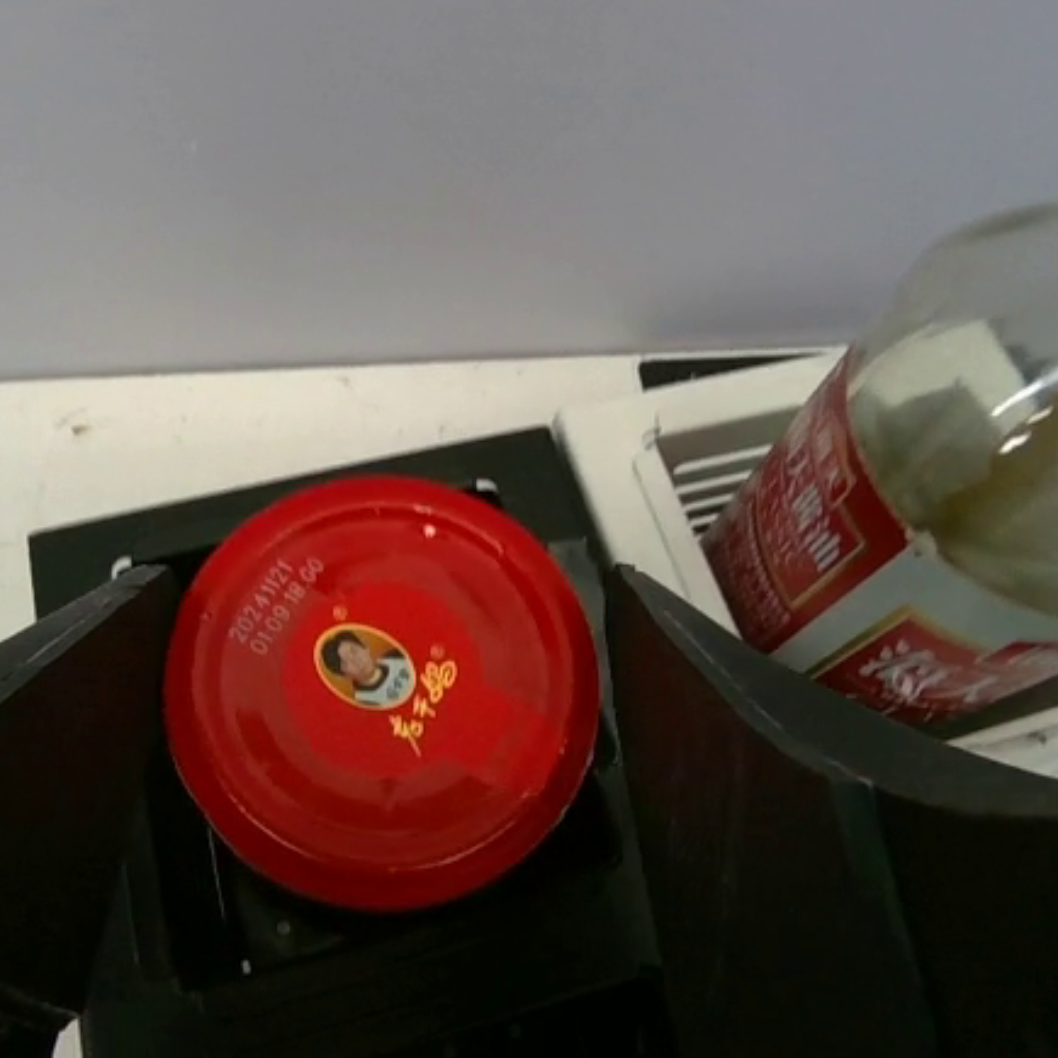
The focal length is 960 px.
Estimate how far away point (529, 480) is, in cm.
19.4
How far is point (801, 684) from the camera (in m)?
0.10
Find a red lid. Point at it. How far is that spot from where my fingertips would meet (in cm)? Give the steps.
Where the fingertips would meet: pixel (388, 594), depth ≈ 14.9 cm
Red lid: pixel (383, 699), depth ≈ 13.4 cm
Forward = object depth − fingertip depth = 13.4 − 14.9 = -1.5 cm
Right of the fingertips ≈ 0.0 cm
Down from the fingertips ≈ 1.3 cm
Distance = √(forward² + right² + down²) = √((-1.5)² + 0.0² + 1.3²) = 2.0 cm
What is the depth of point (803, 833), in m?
0.07
